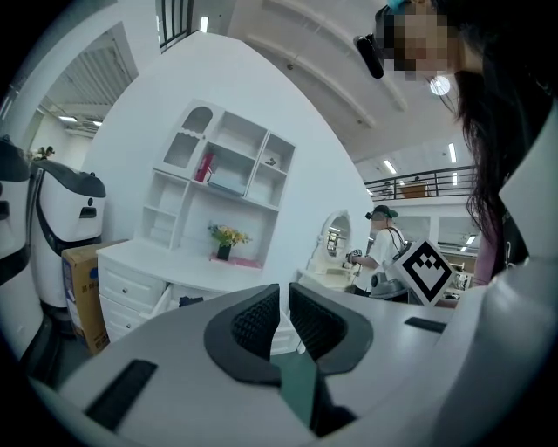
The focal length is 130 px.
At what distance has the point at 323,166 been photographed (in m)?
1.47

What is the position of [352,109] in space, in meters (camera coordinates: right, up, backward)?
(2.475, 3.797, -3.293)

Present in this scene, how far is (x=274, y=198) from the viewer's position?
1.13 meters

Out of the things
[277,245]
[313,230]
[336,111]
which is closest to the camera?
[277,245]

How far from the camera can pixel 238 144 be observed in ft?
3.45

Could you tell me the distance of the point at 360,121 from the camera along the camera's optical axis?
11.570ft

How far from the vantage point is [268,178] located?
3.848ft

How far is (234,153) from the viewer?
33.80 inches

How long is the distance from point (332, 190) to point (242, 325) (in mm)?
1696

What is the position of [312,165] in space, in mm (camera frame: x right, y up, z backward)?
(376, 639, -1396)

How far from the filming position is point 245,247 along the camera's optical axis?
112.3 centimetres

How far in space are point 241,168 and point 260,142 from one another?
32.4 cm

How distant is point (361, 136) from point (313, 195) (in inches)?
188.62

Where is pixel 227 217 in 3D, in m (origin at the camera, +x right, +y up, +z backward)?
(-0.433, 0.035, -1.052)

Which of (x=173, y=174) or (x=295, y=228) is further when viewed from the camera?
(x=295, y=228)

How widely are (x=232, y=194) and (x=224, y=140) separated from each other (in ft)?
1.87

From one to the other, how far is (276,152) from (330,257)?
1.31m

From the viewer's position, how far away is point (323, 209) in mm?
1496

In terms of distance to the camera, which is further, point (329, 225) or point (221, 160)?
point (329, 225)

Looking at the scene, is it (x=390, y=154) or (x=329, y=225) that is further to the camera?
(x=390, y=154)

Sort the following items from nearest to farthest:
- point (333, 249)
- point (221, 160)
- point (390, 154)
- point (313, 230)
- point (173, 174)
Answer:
point (173, 174)
point (221, 160)
point (313, 230)
point (333, 249)
point (390, 154)

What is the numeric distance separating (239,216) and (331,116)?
4.76 meters

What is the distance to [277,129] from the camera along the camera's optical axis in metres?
1.19
